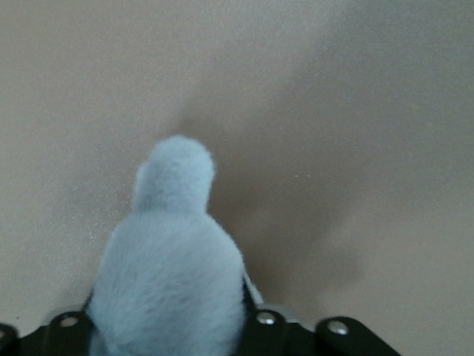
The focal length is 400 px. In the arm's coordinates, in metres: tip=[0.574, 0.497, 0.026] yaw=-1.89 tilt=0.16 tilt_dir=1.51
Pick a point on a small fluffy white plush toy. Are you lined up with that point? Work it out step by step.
Small fluffy white plush toy: at (169, 272)
Where the gripper would land: (184, 256)
Gap right in the image: about 0.008 m (measured parallel to the ground, though from here the point appears left of the landing spot)
Gap up in the image: about 0.028 m (measured parallel to the ground, though from here the point appears below the landing spot)
Image right, in the arm's axes = (cos(yaw), sin(yaw)) = (cos(-1.89), sin(-1.89)) = (-0.314, -0.949)
Image up, in the arm's axes = (-sin(yaw), cos(yaw)) = (0.949, -0.314)
Move = gap right * image right + gap up * image up = 0.008 * (-0.314, -0.949) + 0.028 * (0.949, -0.314) = (0.024, -0.016) m
New position = tip + move = (0.574, 0.497) + (0.024, -0.016) = (0.598, 0.481) m
Length of the move = sqrt(0.024^2 + (-0.016)^2) = 0.029 m
Lined up (within 0.02 m)? 0.029 >= 0.02, so no
